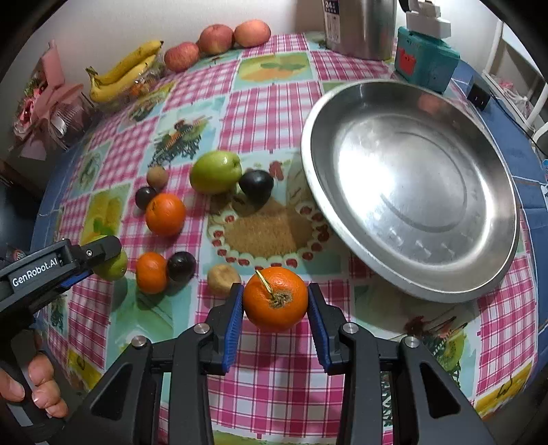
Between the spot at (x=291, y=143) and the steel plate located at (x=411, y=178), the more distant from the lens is the spot at (x=291, y=143).
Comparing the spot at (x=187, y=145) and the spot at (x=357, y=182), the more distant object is the spot at (x=187, y=145).
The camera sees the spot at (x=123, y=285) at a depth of 0.180 metres.
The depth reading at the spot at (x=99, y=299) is 0.180 metres.
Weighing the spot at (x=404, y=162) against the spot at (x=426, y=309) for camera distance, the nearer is the spot at (x=426, y=309).
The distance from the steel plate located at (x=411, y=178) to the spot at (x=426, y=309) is 0.115 metres.
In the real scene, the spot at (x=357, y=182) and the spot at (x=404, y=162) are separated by 0.059 metres, point to point.
